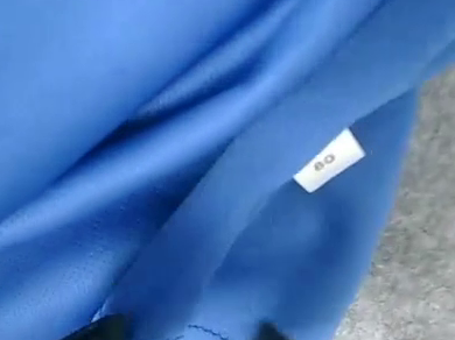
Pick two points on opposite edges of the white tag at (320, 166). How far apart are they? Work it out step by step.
Actual span ≈ 1.5 cm
Edge pixels: (299, 182), (357, 140)
Span in the image = √((357 − 299)² + (182 − 140)²) = 72 px
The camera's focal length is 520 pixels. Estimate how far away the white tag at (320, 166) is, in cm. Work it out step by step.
Depth = focal length × actual span ÷ span in the image = 520 × 1.5 ÷ 72 = 10.8 cm
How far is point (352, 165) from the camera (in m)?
0.12
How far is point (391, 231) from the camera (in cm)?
13.5
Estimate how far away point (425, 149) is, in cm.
12.6
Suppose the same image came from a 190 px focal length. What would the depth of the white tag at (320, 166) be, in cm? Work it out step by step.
Depth = focal length × actual span ÷ span in the image = 190 × 1.5 ÷ 72 = 4.0 cm
